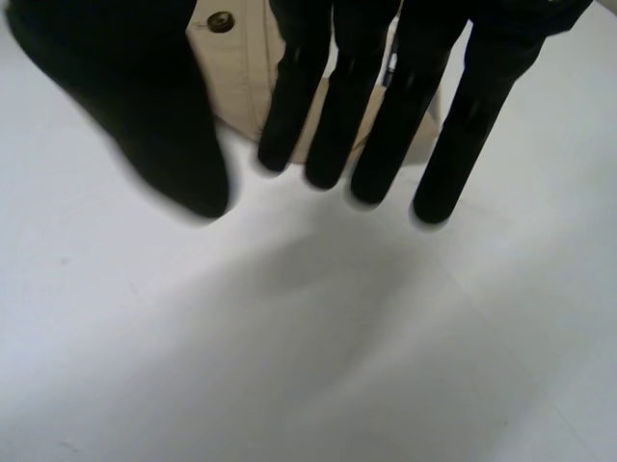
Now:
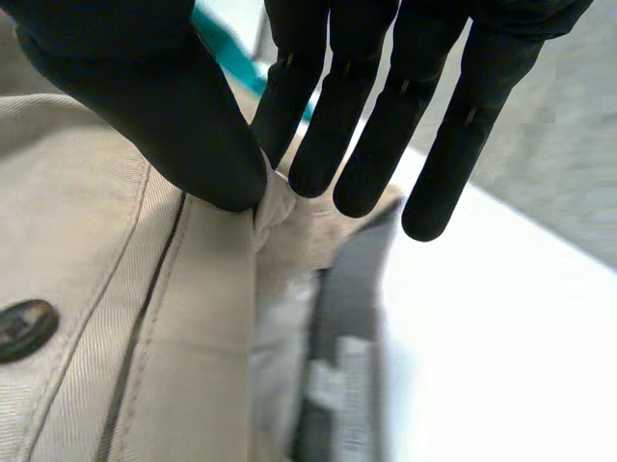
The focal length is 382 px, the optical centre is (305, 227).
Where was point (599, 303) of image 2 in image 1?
out of view
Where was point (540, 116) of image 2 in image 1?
out of view
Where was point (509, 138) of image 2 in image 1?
out of view
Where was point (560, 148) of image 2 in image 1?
out of view
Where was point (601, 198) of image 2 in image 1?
out of view
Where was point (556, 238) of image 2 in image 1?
out of view
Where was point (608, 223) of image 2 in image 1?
out of view
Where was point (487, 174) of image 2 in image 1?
out of view
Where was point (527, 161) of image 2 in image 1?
out of view
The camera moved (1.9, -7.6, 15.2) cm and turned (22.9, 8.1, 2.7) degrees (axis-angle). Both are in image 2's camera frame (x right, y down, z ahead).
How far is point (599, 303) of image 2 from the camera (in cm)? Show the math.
Same point in image 1: out of view, so can't triangulate
Estimated depth ≈ 38.1 cm
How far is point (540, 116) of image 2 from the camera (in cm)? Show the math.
Same point in image 1: out of view, so can't triangulate
Estimated depth ≈ 49.0 cm
